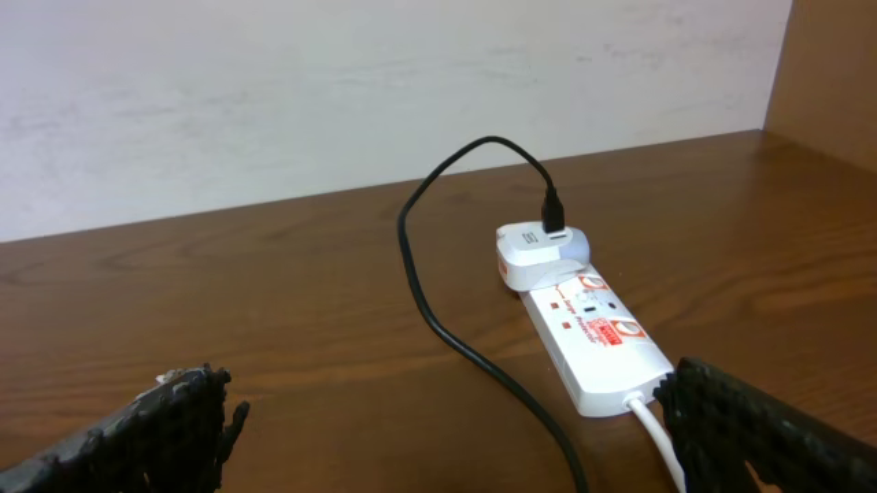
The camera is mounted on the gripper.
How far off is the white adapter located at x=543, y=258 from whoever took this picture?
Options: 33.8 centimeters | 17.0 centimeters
33.8 centimeters
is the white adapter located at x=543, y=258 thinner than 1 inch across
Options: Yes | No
No
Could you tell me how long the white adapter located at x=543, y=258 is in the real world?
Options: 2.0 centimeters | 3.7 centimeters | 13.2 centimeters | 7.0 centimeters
7.0 centimeters
